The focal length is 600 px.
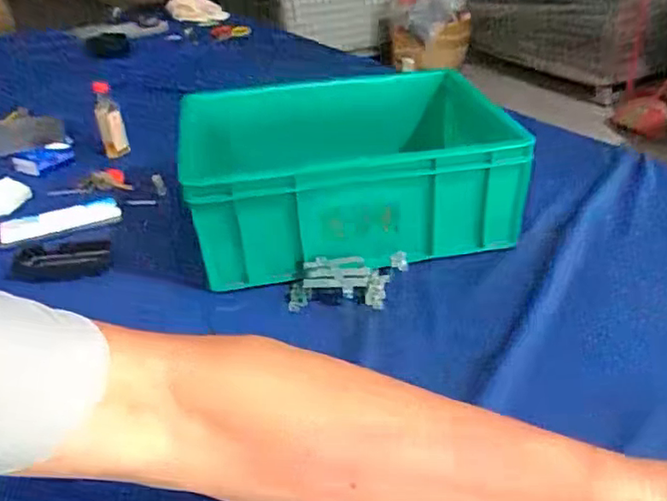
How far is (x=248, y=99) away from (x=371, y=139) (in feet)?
0.605

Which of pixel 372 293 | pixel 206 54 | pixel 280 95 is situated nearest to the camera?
pixel 372 293

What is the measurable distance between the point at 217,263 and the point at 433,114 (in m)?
0.380

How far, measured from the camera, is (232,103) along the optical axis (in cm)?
89.8

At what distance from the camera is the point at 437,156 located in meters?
0.669

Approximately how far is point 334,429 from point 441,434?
0.172 feet

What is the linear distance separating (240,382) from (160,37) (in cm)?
154.9

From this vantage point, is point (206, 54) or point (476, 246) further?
point (206, 54)

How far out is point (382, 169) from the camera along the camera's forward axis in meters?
0.661

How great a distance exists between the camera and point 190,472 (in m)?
0.285

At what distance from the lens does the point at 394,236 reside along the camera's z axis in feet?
2.376

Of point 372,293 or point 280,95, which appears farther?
point 280,95

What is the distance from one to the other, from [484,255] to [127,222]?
50.3 cm

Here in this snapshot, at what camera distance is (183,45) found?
1644 millimetres

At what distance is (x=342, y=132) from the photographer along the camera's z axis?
0.917 m

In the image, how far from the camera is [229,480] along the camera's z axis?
0.288 m

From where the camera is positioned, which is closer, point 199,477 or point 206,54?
point 199,477

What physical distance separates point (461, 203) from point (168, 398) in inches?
19.84

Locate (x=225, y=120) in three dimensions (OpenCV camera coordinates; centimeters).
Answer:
(-15.5, -18.7, 92.2)

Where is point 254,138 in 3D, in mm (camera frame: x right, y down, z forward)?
(-118, -166, 946)

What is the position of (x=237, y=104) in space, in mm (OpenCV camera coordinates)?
(-134, -204, 895)

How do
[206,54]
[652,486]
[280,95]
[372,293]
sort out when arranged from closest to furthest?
1. [652,486]
2. [372,293]
3. [280,95]
4. [206,54]

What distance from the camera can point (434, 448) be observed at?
0.284m
